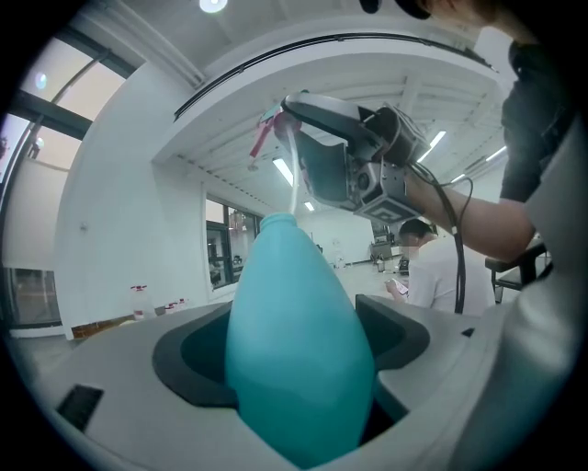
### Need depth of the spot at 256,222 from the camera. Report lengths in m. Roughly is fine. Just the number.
4.7

